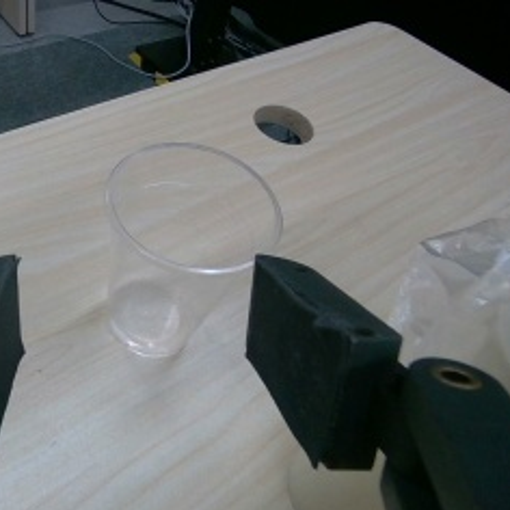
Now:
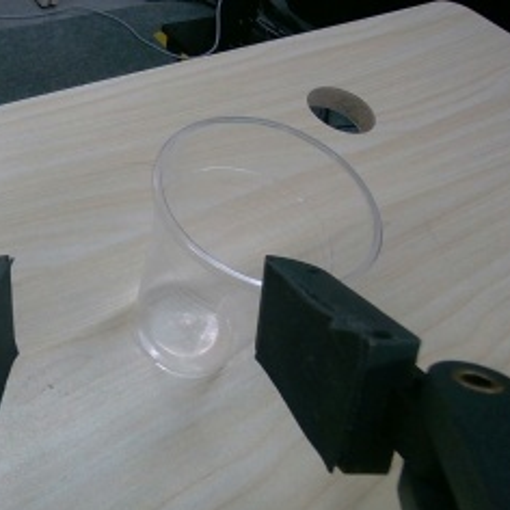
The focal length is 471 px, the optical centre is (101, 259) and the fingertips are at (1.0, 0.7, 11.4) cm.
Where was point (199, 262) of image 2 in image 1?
[156, 264]
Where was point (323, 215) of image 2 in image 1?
[249, 224]
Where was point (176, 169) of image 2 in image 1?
[128, 186]
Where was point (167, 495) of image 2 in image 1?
[139, 452]
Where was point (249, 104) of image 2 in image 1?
[201, 125]
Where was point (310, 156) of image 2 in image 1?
[236, 174]
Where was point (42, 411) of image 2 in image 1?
[33, 391]
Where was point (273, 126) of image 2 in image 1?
[204, 149]
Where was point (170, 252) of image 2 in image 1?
[129, 257]
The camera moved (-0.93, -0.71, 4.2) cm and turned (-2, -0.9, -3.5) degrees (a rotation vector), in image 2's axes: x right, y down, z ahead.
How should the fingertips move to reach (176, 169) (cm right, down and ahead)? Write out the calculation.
Same point in image 1: (128, 186)
Lens distortion: small
Corrected for the turn = (128, 186) rotated by (2, 0.9, 3.5) degrees = (141, 171)
Disparity in x = 141 - 176 = -35 px
Pixels from centre = 141 - 101 = 40 px
Depth = (focal length * move right - pixels from centre * move ahead) / disparity = (471 * (-0.93) - 40 * 4.2) / (-35) = (-438.03 - 168) / (-35) = -606.03 / (-35) = 17.3 cm
Right of the camera = (x - centre x) * depth / focal length = (176 - 101) * 17.3 / 471 = 2.8 cm
Down from the camera = (y - centre y) * depth / focal length = (169 - 259) * 17.3 / 471 = -3.3 cm
From the fingertips = (right, down, depth) - fingertips = (2.8, -3.3, 17.3) - (1.0, 0.7, 11.4) = (1.8, -4.0, 5.9) cm
Between the fingers? no
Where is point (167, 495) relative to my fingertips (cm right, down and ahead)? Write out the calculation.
Same point in image 1: (139, 452)
Lens distortion: small
Corrected for the turn = (139, 452) rotated by (2, 0.9, 3.5) degrees = (135, 435)
Disparity in y = 435 - 495 = -60 px
Pixels from centre = 435 - 259 = 176 px
Depth = (focal length * move down - pixels from centre * move ahead) / disparity = (471 * (-0.71) - 176 * 4.2) / (-60) = (-334.41 - 739.2) / (-60) = -1073.61 / (-60) = 17.9 cm
Right of the camera = (x - centre x) * depth / focal length = (167 - 101) * 17.9 / 471 = 2.5 cm
Down from the camera = (y - centre y) * depth / focal length = (495 - 259) * 17.9 / 471 = 9.0 cm
From the fingertips = (right, down, depth) - fingertips = (2.5, 9.0, 17.9) - (1.0, 0.7, 11.4) = (1.5, 8.3, 6.5) cm
Between the fingers? no
